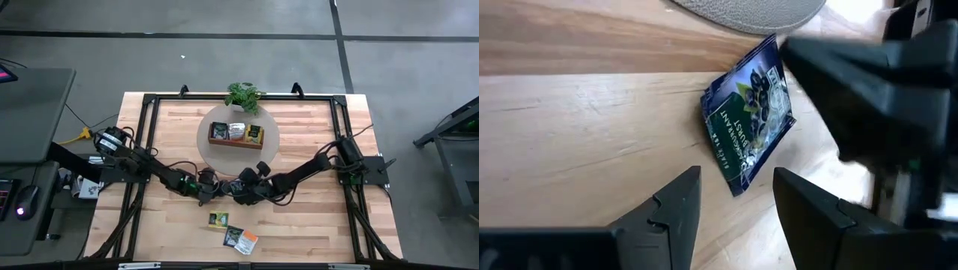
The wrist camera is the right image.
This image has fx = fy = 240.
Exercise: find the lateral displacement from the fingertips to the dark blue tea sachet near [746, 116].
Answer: 3 mm right
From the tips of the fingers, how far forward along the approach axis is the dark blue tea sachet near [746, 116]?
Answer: 26 mm
